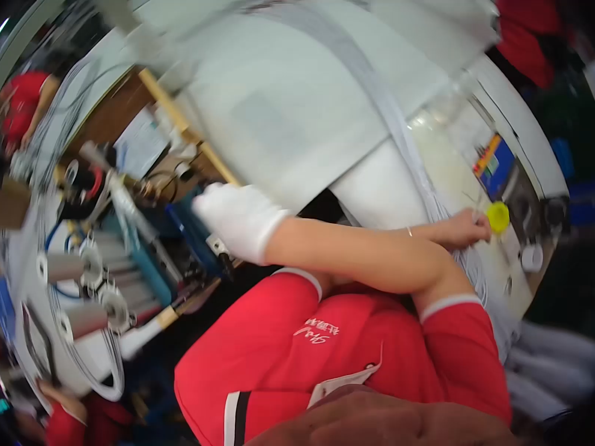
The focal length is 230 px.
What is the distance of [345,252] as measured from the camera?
0.828ft

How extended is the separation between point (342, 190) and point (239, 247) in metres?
0.240

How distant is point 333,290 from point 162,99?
52.1 cm

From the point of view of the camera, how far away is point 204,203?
25.7cm

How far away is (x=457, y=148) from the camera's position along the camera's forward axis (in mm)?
409

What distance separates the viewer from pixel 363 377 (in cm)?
18.2

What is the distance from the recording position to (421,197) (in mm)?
396

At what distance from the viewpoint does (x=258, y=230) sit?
24.6cm

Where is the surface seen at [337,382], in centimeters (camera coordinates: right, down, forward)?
(3.8, 14.6, 17.0)

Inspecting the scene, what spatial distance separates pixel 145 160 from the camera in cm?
37.3

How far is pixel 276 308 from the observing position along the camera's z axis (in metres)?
0.267

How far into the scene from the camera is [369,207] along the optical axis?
411 millimetres

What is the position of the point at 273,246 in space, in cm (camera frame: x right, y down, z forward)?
(-2.6, 2.5, 24.8)

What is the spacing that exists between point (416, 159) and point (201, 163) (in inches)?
16.23

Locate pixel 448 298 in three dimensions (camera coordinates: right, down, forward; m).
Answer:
(0.179, 0.090, 0.216)
